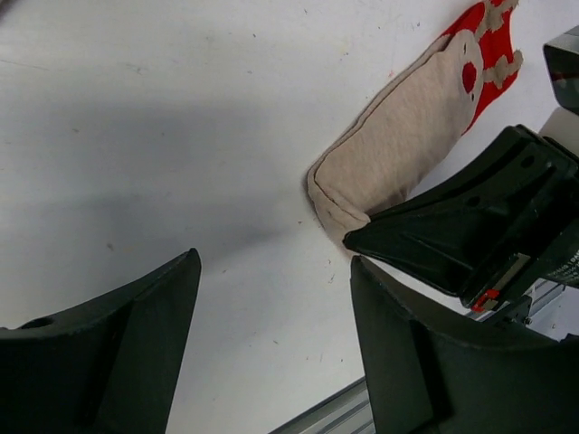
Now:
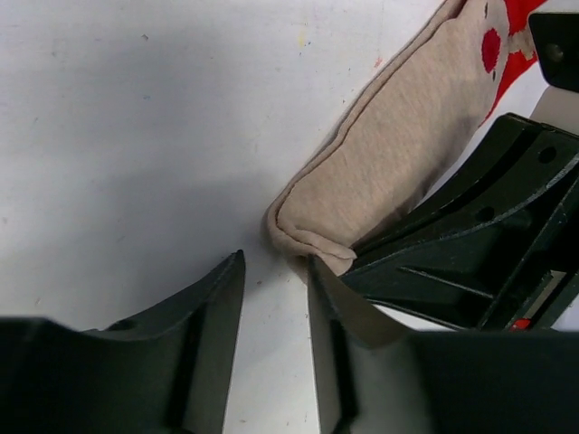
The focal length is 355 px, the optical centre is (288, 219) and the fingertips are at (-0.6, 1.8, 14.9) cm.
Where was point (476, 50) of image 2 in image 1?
[458, 75]
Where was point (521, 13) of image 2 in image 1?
[492, 54]
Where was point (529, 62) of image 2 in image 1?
[500, 91]
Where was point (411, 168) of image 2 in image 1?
[410, 156]
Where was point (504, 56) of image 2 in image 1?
[480, 83]
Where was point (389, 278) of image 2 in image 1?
[393, 241]
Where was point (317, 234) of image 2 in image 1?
[340, 194]
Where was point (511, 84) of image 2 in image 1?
[487, 105]
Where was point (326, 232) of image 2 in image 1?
[347, 195]
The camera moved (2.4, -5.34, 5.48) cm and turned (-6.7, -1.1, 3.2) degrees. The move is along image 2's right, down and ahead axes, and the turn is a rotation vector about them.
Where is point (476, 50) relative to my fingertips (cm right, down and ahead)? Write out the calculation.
Match in image 1: (458, 75)
Lens distortion: small
With the camera's turn undone = (458, 75) rotated by (6.7, 1.1, -3.2) degrees = (467, 12)
Disparity in y = 12 − 50 = -38 px
Pixels from centre = 12 − 219 = -207 px
Depth = (focal length × move down − pixels from centre × move ahead) ÷ disparity = (355 × (-5.34) − (-207) × 5.48) ÷ (-38) = (-1895.7 − (-1134.36)) ÷ (-38) = -761.34 ÷ (-38) = 20.0 cm
Right of the camera ≈ 10.7 cm
Down from the camera ≈ -9.7 cm
Offset = (right, down, depth) − fingertips = (10.7, -9.7, 20.0) − (-0.6, 1.8, 14.9) = (11.3, -11.5, 5.1) cm
Between the fingers? no
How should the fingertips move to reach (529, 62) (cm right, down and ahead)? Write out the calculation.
Match in image 1: (500, 91)
Lens distortion: small
With the camera's turn undone = (500, 91) rotated by (6.7, 1.1, -3.2) degrees = (512, 27)
Disparity in y = 27 − 62 = -35 px
Pixels from centre = 27 − 219 = -192 px
Depth = (focal length × move down − pixels from centre × move ahead) ÷ disparity = (355 × (-5.34) − (-192) × 5.48) ÷ (-35) = (-1895.7 − (-1052.16)) ÷ (-35) = -843.54 ÷ (-35) = 24.1 cm
Right of the camera ≈ 16.7 cm
Down from the camera ≈ -10.8 cm
Offset = (right, down, depth) − fingertips = (16.7, -10.8, 24.1) − (-0.6, 1.8, 14.9) = (17.3, -12.6, 9.2) cm
Between the fingers? no
